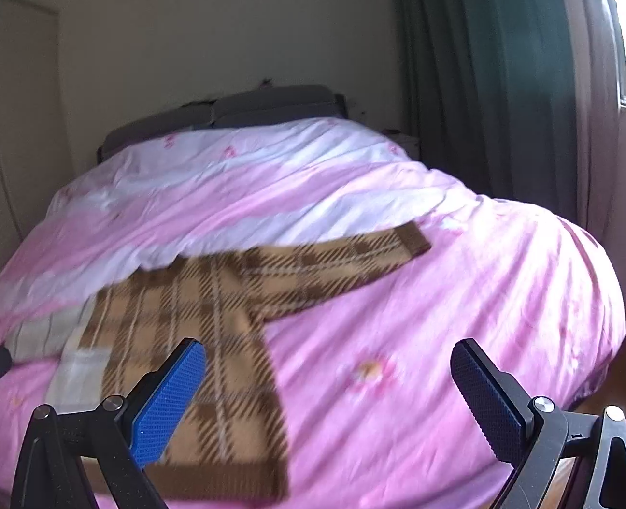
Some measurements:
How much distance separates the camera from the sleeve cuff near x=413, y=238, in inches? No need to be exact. 19 in
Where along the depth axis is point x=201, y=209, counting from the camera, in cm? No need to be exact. 67 cm
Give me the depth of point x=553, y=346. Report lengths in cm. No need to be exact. 29 cm
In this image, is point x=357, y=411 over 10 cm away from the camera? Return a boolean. true
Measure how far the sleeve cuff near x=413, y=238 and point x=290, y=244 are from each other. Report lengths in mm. 215 mm
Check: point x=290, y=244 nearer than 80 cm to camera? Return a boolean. true
